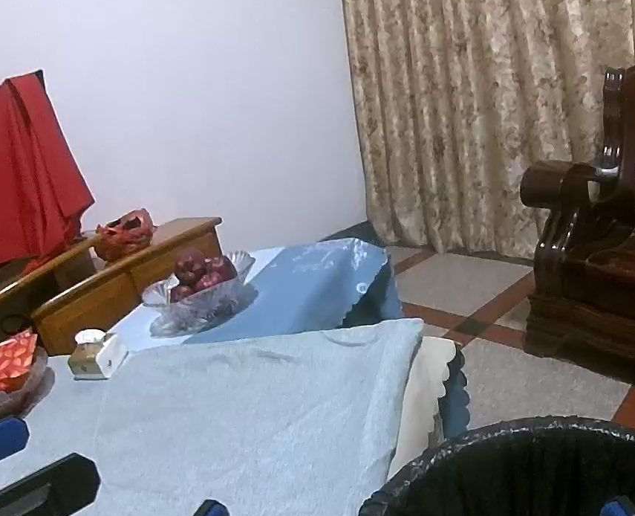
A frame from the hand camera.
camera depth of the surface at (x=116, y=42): 180cm
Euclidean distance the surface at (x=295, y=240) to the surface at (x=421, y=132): 91cm
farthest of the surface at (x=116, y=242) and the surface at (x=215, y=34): the surface at (x=215, y=34)
